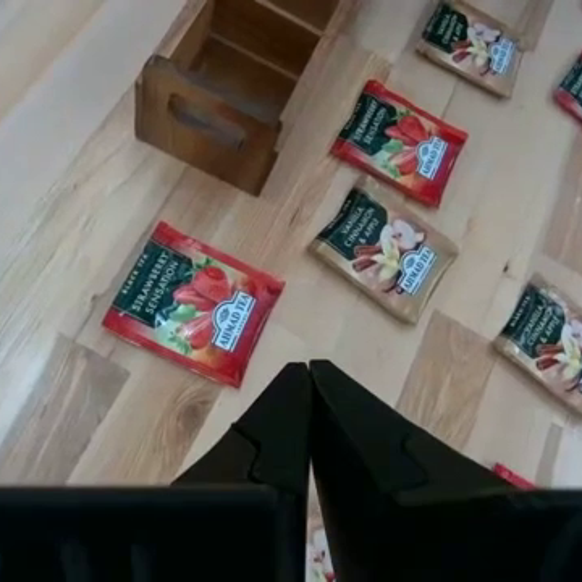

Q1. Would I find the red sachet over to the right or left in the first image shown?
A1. left

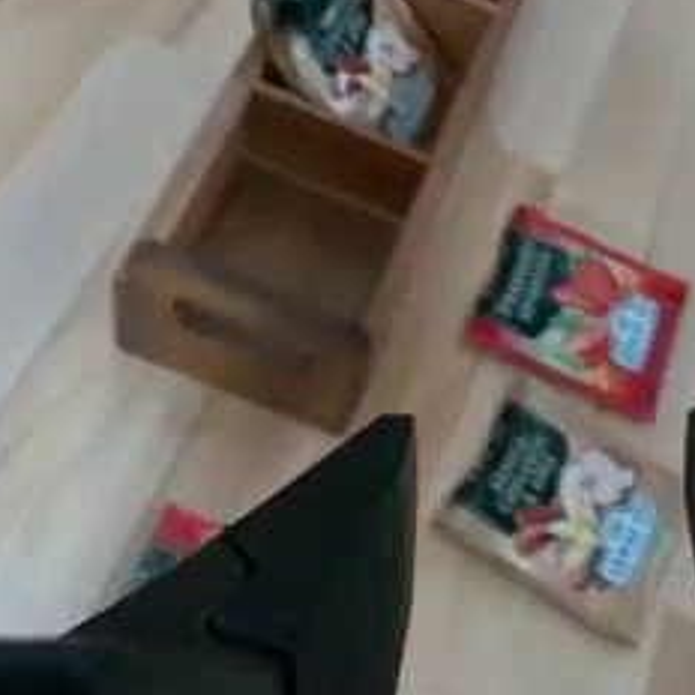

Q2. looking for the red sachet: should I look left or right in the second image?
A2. right

